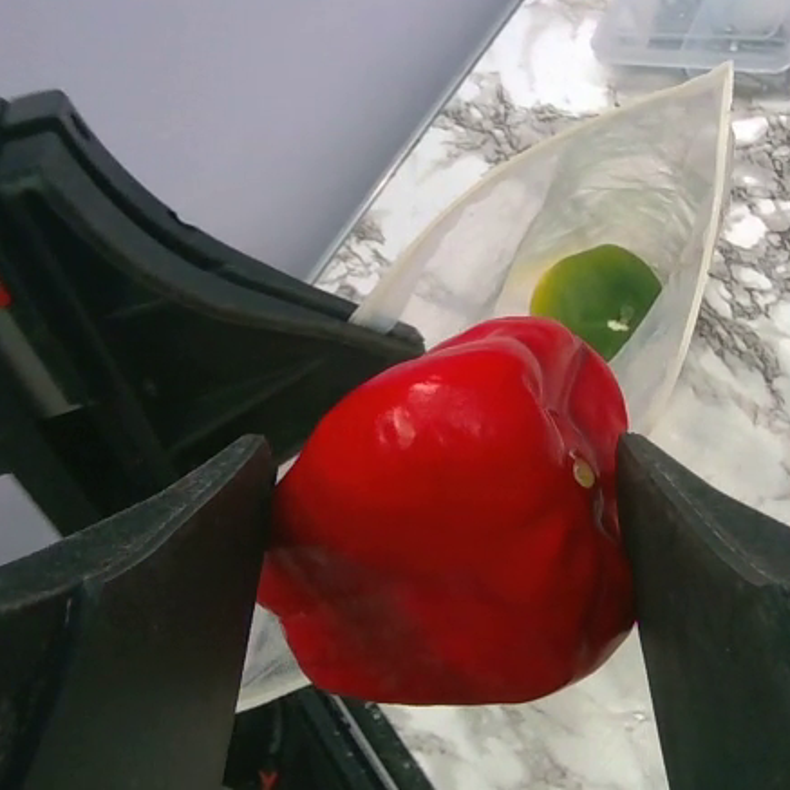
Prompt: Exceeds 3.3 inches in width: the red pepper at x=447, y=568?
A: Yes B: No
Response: B

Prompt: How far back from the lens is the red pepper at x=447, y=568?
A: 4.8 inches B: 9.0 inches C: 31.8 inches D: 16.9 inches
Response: A

